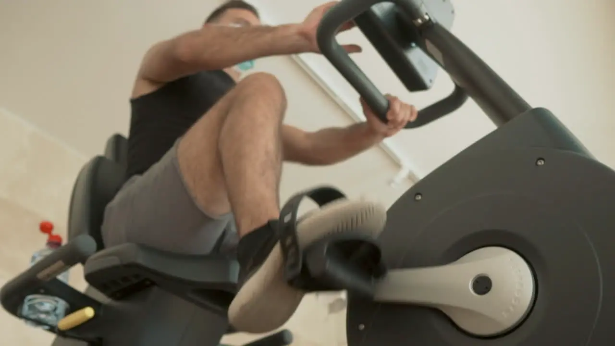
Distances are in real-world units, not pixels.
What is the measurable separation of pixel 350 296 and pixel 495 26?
1.30 metres

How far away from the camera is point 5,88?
2.21 metres

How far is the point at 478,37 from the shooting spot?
1783 millimetres

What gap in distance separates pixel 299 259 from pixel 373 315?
12 cm

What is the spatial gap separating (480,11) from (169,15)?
0.97 metres

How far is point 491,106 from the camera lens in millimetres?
805

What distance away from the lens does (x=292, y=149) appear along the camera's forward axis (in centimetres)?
159

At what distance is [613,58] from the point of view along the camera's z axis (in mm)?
1752

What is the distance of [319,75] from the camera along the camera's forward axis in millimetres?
1962

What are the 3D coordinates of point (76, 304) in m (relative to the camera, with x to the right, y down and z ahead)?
(-0.42, 0.24, 1.07)

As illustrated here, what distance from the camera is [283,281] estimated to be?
0.69m

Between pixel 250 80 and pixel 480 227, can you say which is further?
pixel 250 80

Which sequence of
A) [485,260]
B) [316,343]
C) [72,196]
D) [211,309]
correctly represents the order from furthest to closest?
[316,343], [72,196], [211,309], [485,260]

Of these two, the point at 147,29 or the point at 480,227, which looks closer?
the point at 480,227

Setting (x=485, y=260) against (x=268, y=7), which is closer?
(x=485, y=260)

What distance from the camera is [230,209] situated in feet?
3.39

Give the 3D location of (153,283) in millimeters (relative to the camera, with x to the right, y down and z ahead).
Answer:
(-261, 186, 989)

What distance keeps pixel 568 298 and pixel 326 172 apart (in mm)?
1803

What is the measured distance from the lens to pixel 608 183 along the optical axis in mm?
602

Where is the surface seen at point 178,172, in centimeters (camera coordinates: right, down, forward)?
(-22, 0, 101)

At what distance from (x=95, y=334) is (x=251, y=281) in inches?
19.2

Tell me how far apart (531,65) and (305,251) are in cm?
141

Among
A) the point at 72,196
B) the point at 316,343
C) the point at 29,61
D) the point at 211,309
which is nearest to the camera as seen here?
the point at 211,309
